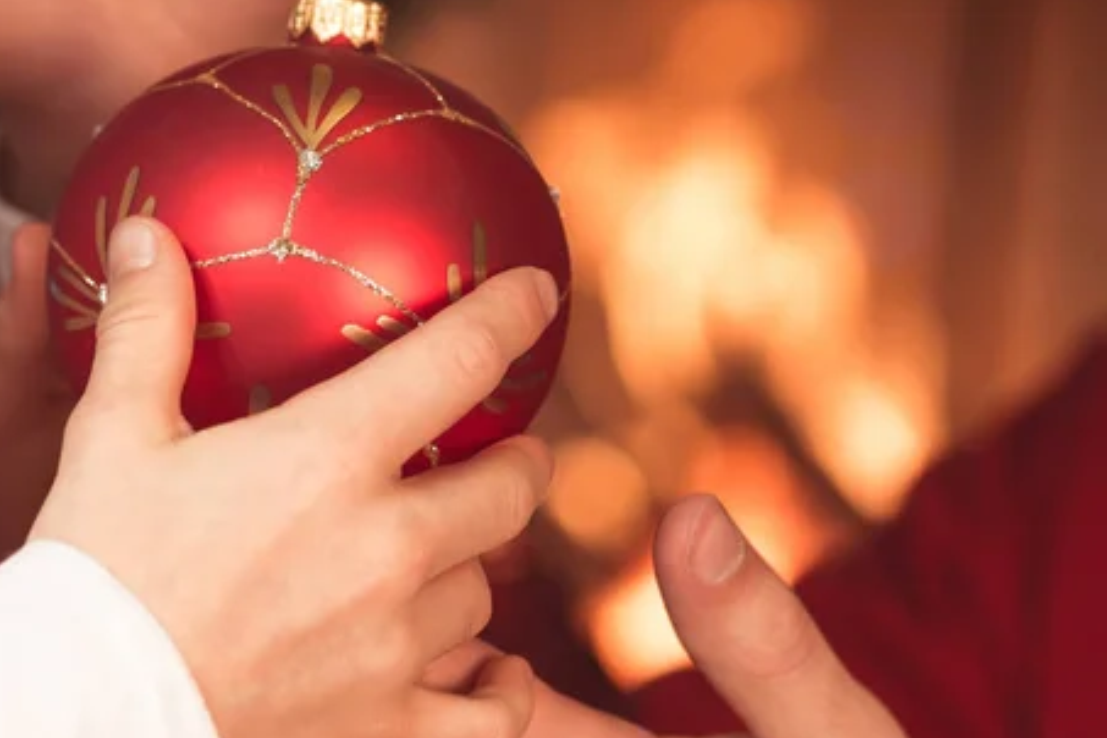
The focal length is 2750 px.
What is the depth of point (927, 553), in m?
0.673
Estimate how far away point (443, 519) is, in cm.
40.8
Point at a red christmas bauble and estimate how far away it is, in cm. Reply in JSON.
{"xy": [314, 221], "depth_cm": 40.9}
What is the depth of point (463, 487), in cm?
41.4
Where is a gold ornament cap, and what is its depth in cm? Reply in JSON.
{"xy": [340, 10], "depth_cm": 44.9}
